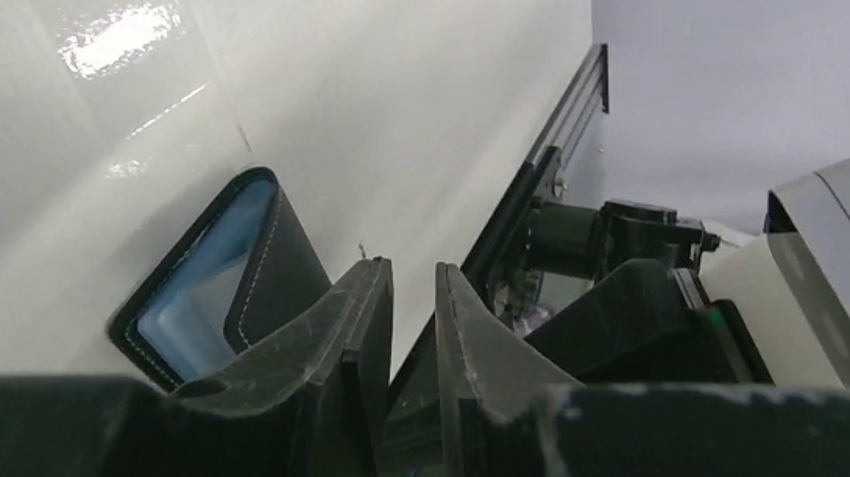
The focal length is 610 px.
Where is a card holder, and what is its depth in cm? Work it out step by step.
Location: (195, 289)
Endpoints: (144, 371), (297, 217)
Size in the image = sqrt((297 - 144)^2 + (371 - 217)^2) = 217 px
Actual size ≈ 7.5 cm
Distance = focal length * actual size / size in the image = 610 * 7.5 / 217 = 21.1 cm
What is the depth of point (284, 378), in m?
0.076
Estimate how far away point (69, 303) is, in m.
0.173
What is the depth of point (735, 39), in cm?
66.7
